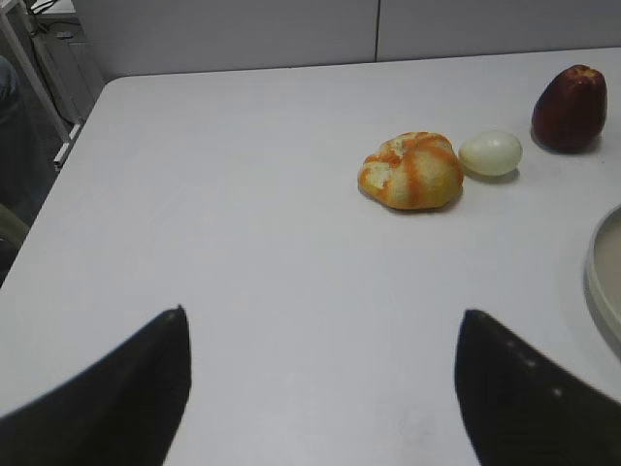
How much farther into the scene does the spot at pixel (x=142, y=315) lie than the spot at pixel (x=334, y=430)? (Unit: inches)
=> Roughly 3.0 in farther from the camera.
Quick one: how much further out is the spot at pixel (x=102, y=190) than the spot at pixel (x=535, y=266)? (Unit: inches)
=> The spot at pixel (x=102, y=190) is farther by 4.5 in.
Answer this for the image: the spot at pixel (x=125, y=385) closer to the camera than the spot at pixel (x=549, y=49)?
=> yes
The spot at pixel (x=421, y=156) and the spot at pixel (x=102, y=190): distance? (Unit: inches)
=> That's roughly 13.1 in.
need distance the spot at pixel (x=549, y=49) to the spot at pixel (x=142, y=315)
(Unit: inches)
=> Looks like 25.0 in.
